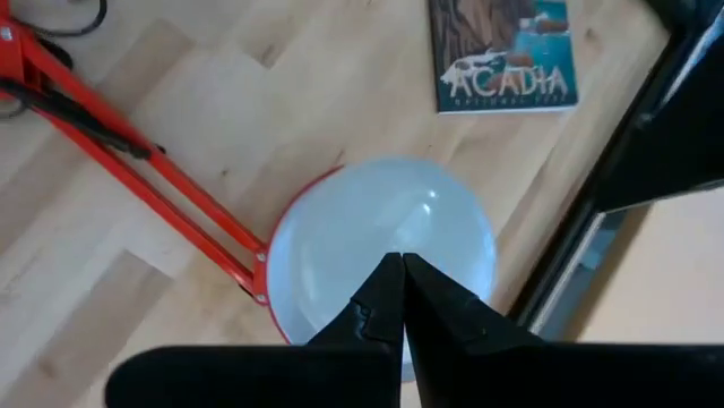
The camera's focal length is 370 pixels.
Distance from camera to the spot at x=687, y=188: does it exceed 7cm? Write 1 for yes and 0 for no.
1

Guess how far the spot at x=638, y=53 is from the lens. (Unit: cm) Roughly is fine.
41cm

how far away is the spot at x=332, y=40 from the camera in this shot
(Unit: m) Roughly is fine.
0.32m

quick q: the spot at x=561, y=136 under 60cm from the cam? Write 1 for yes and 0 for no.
1

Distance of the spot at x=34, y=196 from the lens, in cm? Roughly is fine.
26cm

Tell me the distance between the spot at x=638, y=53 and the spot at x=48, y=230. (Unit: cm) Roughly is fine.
59cm

